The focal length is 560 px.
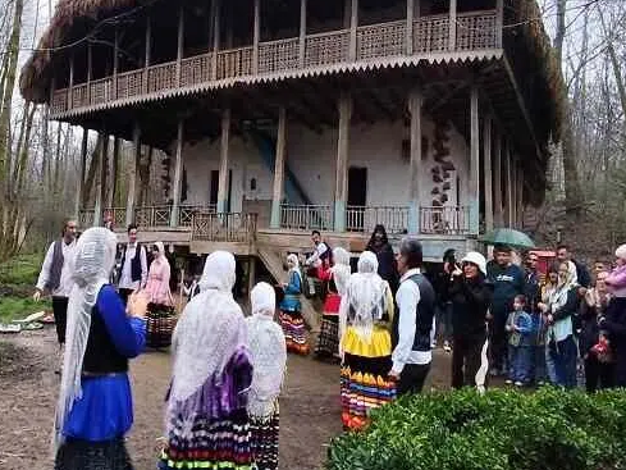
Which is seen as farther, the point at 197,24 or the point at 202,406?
the point at 197,24

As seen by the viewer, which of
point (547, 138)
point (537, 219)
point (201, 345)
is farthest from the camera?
point (537, 219)

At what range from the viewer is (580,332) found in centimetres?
783

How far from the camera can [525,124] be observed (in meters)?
17.9

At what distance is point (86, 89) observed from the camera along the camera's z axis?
49.5 ft

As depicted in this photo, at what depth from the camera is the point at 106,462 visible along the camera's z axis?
253 cm

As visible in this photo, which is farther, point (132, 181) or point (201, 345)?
point (132, 181)

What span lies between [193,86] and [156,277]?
6486mm

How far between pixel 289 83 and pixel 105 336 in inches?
425

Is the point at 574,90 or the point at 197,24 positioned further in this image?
the point at 574,90

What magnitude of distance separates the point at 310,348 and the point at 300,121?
8.09m

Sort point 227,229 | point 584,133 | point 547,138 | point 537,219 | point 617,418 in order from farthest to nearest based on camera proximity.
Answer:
point 584,133, point 537,219, point 547,138, point 227,229, point 617,418

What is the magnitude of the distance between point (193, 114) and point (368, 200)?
5386mm

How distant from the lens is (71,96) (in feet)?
50.3

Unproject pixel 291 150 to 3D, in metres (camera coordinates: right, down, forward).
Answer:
(-0.71, -2.45, 16.25)

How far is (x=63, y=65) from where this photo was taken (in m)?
16.3

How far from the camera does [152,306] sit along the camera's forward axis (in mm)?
8267

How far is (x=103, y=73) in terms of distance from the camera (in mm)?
16699

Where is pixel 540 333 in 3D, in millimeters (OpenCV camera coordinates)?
(2882, 1282, 7836)

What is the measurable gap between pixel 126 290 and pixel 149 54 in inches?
331

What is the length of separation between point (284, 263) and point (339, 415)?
5493mm

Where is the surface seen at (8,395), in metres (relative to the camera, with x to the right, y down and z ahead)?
(-3.38, 1.78, 5.71)

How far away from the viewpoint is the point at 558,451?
417 cm
